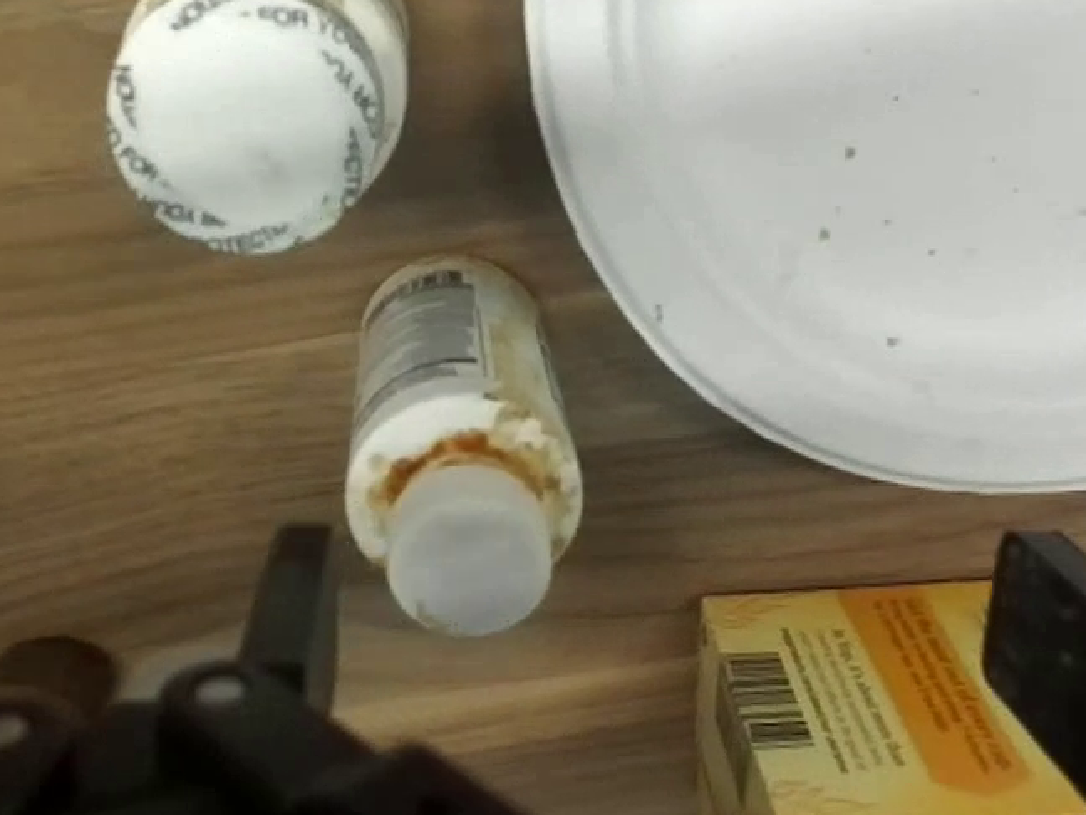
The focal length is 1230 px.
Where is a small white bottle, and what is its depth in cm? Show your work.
Pixel: (463, 458)
Endpoints: (352, 446), (574, 446)
Size in the image = 574 - 352 = 222 px
True size ≈ 3.6 cm
Distance from the camera = focal length * true size / size in the image = 1230 * 3.6 / 222 = 19.9 cm
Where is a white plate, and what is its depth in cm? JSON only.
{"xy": [1021, 61], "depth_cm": 25.3}
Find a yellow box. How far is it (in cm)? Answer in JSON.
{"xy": [865, 743], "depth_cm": 26.1}
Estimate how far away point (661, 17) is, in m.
0.246
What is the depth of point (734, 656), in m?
0.289
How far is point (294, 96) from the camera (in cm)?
17.5
